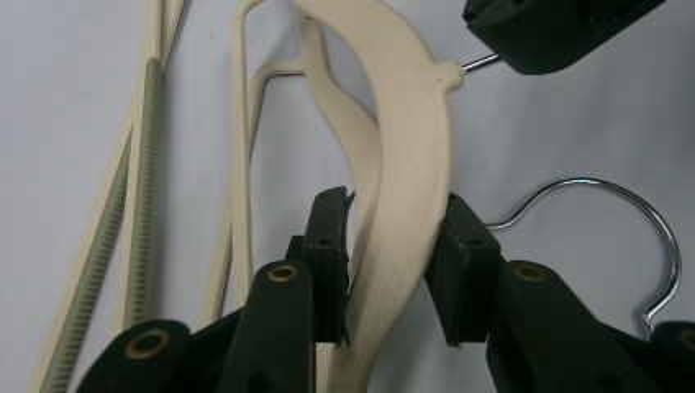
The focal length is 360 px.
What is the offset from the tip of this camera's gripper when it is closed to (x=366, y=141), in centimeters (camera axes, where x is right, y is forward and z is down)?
(-0.3, 2.4, -2.9)

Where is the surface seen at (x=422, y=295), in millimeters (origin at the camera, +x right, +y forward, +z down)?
(24, 116, 32)

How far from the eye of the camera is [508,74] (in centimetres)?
14.1

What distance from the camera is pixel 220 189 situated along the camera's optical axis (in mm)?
143

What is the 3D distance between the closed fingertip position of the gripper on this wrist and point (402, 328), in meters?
0.036

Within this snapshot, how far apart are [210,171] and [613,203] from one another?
14.9cm

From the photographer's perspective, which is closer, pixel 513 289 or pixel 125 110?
pixel 513 289

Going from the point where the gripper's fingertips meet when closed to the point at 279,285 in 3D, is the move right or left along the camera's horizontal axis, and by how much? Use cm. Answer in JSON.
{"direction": "left", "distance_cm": 2.2}

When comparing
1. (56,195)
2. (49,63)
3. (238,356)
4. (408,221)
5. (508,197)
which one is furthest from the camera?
(49,63)

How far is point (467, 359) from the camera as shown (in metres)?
0.107

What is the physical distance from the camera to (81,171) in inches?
6.20

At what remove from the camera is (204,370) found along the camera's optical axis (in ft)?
0.194

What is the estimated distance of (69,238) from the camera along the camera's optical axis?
0.477 feet

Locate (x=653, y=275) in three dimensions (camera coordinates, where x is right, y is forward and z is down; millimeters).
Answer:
(93, 107, 24)

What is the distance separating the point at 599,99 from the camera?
0.131 meters

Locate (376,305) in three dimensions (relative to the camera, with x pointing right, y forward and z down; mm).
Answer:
(6, 80, 25)

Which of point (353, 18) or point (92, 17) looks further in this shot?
point (92, 17)

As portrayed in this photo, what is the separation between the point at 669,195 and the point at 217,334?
0.140 metres

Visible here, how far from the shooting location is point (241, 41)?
0.169 meters

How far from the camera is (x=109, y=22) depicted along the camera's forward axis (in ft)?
0.632

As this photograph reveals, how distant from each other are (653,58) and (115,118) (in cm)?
22.8

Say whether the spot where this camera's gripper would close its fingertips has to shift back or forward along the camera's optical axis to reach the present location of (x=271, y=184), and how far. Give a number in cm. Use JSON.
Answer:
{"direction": "forward", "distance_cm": 2.7}

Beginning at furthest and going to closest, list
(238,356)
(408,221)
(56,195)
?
(56,195), (408,221), (238,356)

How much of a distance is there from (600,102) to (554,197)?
4.3cm

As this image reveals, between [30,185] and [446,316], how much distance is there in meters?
0.187

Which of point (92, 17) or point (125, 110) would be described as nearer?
point (125, 110)

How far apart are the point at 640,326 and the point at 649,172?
0.051 meters
